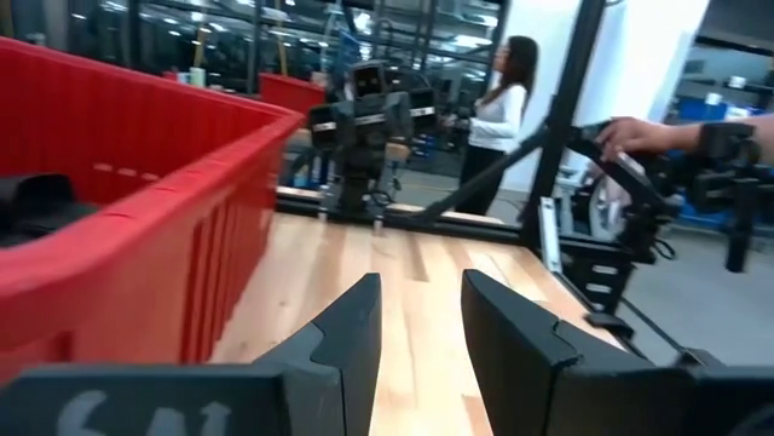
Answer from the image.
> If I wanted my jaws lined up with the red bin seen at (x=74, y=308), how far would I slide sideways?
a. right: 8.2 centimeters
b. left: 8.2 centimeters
b.
